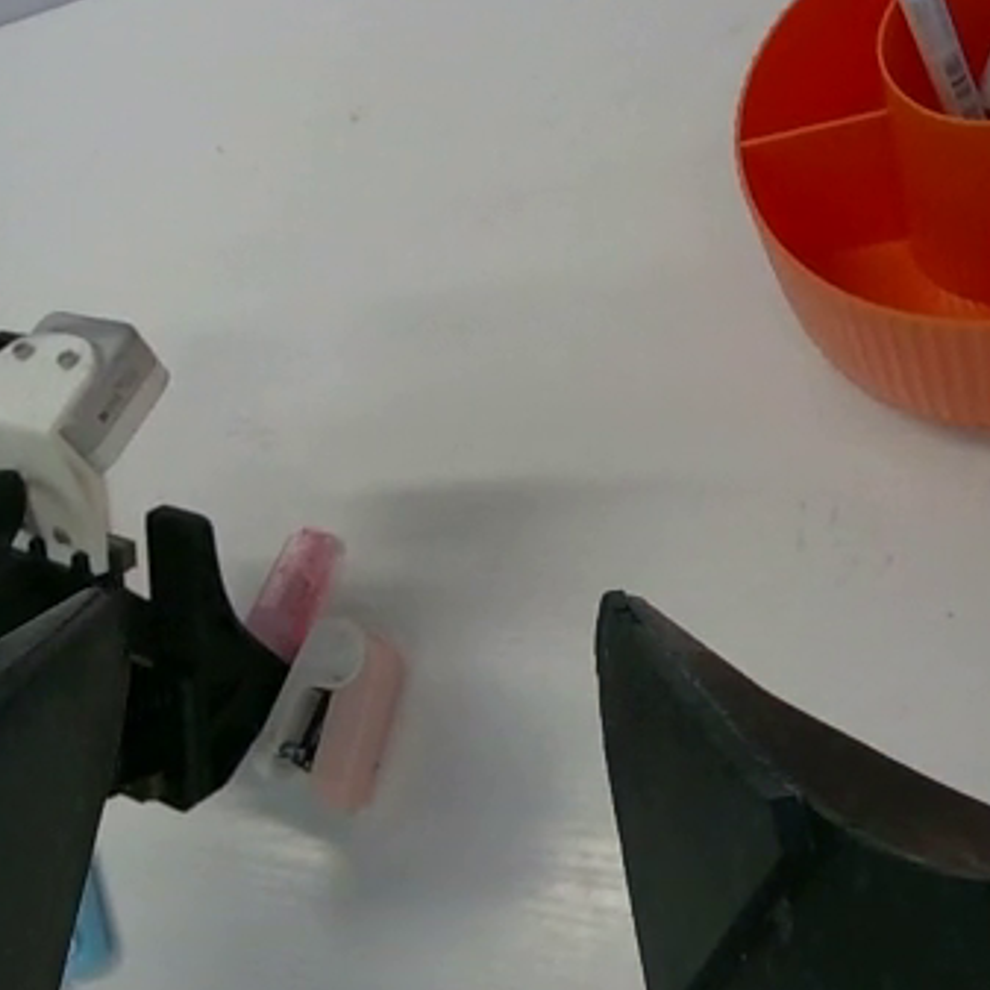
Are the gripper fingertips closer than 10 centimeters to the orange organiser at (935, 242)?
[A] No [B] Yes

A

